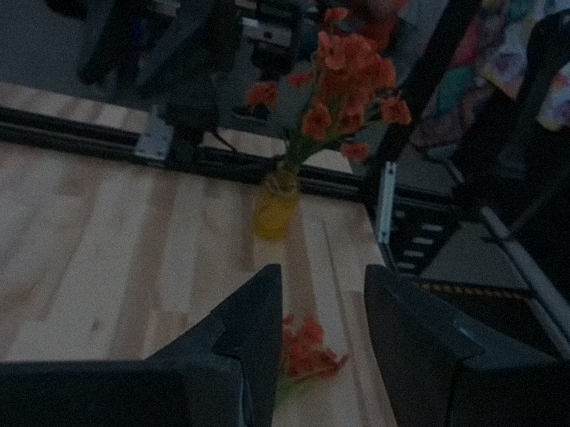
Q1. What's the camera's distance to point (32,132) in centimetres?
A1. Approx. 63.9cm

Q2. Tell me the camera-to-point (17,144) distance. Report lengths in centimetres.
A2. Approx. 62.9cm

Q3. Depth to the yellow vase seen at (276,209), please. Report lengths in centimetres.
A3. Approx. 59.9cm

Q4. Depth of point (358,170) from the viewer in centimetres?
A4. Approx. 86.1cm

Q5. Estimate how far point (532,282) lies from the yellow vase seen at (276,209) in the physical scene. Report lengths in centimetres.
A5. Approx. 208.2cm

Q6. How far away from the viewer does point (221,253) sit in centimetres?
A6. Approx. 57.7cm

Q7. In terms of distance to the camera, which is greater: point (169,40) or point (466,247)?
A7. Point (466,247)

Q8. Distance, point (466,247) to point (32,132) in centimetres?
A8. Approx. 224.2cm

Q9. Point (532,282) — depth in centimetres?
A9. Approx. 210.0cm

